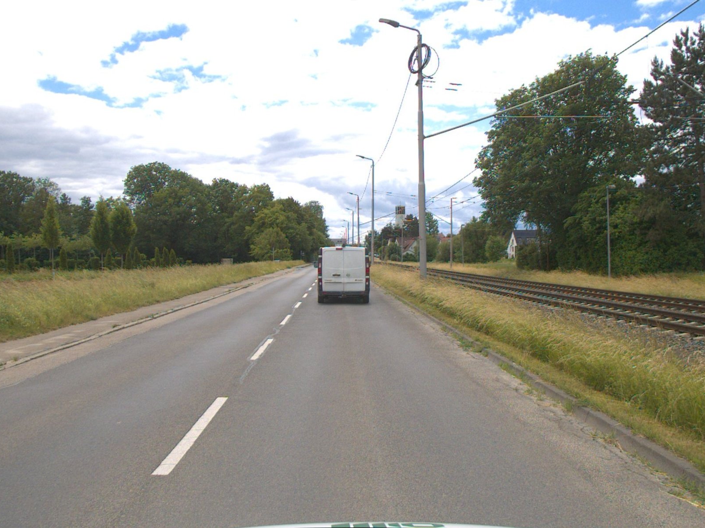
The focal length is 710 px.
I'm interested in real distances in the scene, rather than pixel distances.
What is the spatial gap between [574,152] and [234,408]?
58.3 m

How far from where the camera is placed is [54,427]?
21.7ft

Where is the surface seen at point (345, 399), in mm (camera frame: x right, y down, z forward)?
(-76, 1417, 7792)

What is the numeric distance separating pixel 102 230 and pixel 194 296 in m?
20.4

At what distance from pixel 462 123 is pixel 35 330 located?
48.5 ft

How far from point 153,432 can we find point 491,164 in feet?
212

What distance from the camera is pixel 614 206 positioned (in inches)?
2067

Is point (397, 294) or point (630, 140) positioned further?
point (630, 140)

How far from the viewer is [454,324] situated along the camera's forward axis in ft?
52.0

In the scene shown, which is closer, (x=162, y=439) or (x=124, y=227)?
(x=162, y=439)

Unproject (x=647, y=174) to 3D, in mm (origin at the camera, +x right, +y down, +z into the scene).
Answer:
(19303, -5564, 46480)

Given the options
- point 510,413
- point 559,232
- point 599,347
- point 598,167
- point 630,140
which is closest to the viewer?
point 510,413

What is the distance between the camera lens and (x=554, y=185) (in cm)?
5682

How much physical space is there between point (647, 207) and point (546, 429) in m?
44.4

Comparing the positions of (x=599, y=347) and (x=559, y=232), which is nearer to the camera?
(x=599, y=347)

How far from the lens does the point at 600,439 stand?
6157 mm

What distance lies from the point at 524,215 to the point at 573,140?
747 cm

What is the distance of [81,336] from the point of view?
14.6 meters

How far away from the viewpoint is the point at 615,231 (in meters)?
50.6

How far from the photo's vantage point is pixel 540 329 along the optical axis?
10496mm

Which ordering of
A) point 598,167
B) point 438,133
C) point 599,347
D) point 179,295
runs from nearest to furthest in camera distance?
1. point 599,347
2. point 438,133
3. point 179,295
4. point 598,167

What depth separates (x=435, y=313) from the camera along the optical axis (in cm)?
1882

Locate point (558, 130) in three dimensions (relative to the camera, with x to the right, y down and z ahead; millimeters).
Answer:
(17352, -10719, 59753)
